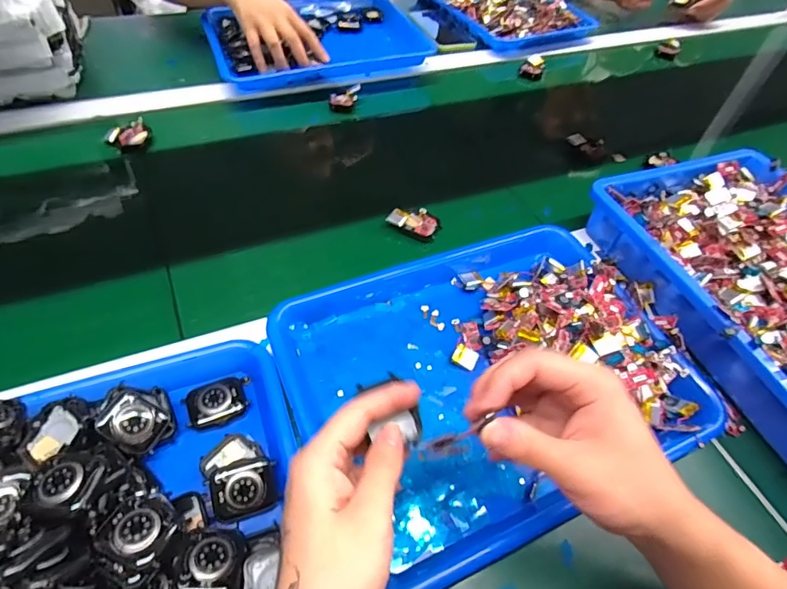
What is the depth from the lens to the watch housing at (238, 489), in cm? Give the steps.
Edge pixels: (209, 496), (276, 482)
Real span across the line of sight: about 4.7 cm
Span in the image = sqrt((276 - 209)^2 + (496 - 482)^2) = 68 px
Focal length: about 460 px
Depth = focal length * real span / span in the image = 460 * 4.7 / 68 = 31.8 cm
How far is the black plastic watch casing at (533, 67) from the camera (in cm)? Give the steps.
Edge pixels: (533, 54), (533, 81)
Real span across the line of sight: about 4.6 cm
Span in the image = 81 - 54 = 27 px
Depth = focal length * real span / span in the image = 460 * 4.6 / 27 = 78.4 cm
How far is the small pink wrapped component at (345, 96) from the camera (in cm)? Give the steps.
Edge pixels: (328, 102), (361, 88)
Real span across the line of sight: about 5.2 cm
Span in the image = sqrt((361 - 328)^2 + (102 - 88)^2) = 36 px
Depth = focal length * real span / span in the image = 460 * 5.2 / 36 = 66.4 cm
